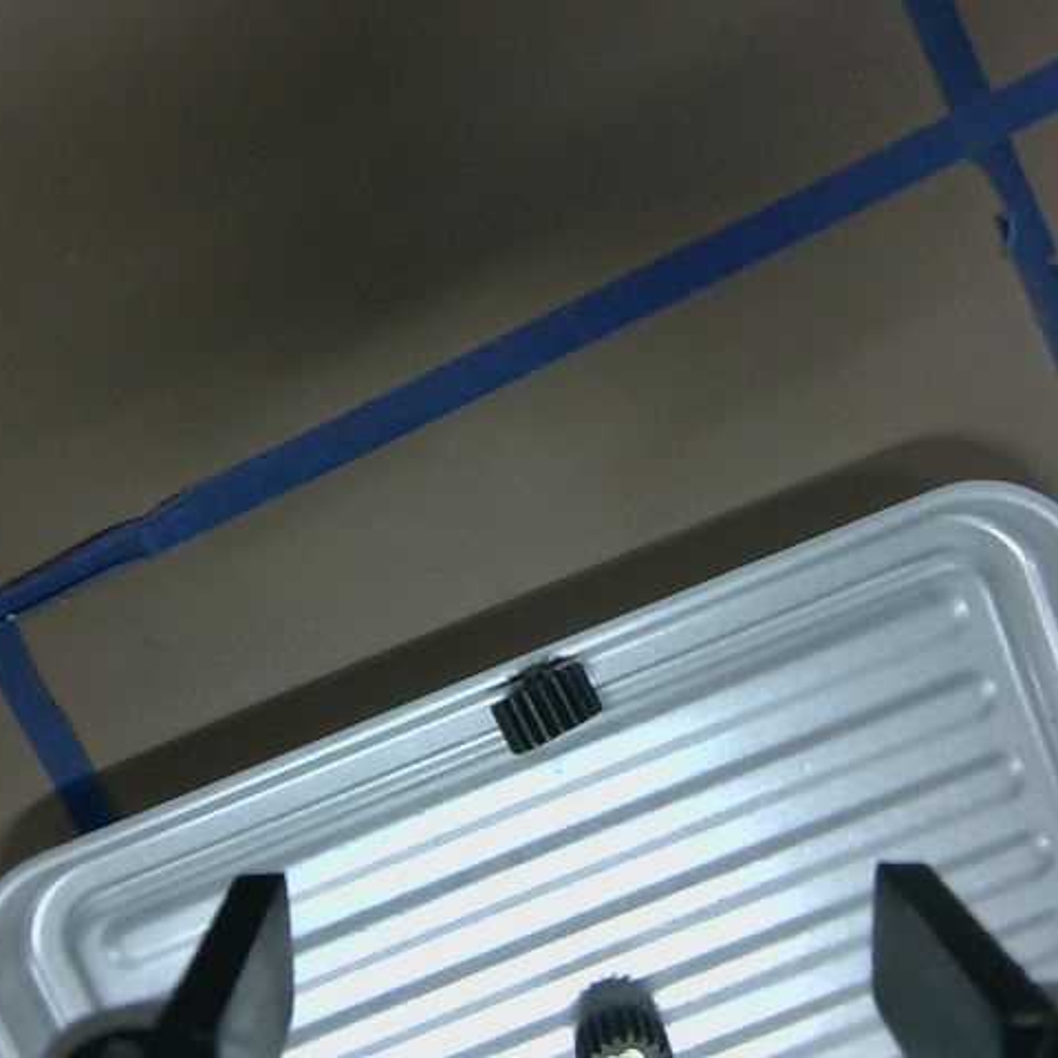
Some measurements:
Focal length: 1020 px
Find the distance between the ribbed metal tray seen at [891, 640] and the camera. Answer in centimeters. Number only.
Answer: 22.3
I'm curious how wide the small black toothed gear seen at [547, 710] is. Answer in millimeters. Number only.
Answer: 22
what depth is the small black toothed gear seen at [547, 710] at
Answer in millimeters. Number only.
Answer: 217
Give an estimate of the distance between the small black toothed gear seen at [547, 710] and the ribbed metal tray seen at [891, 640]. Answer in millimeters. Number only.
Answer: 77
